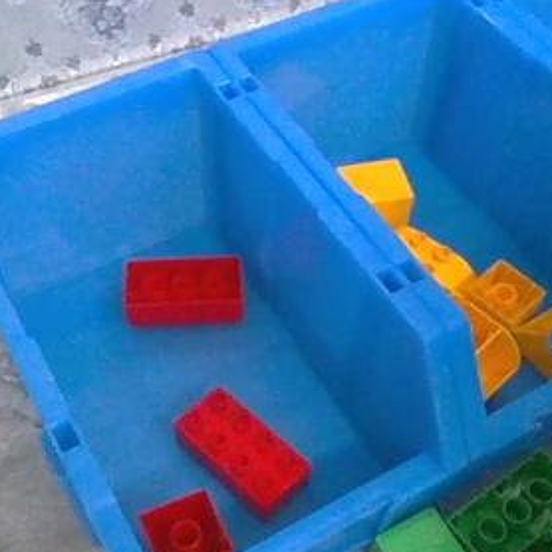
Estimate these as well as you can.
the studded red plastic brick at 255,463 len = 67 mm.
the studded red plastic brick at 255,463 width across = 33 mm.
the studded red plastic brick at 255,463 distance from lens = 371 mm.
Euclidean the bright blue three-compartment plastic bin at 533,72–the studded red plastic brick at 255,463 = 247 mm.
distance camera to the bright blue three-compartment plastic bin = 400 mm.
